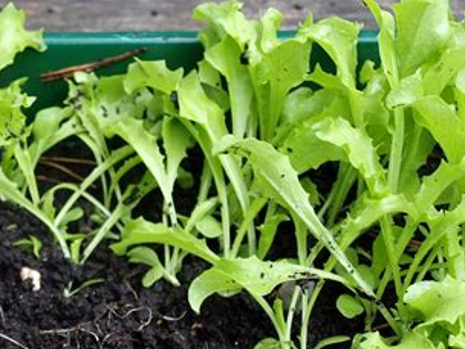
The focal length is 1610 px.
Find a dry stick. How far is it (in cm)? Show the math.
Location: (89, 66)
Opposite edges: (40, 78), (144, 51)
Apparent size = sqrt((144 - 40)^2 + (78 - 51)^2) = 107 px
Real size ≈ 5.4 cm
Depth = focal length * real size / apparent size = 1610 * 5.4 / 107 = 81.3 cm
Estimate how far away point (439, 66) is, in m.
0.715
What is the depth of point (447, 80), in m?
0.714
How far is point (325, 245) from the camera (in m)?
0.718
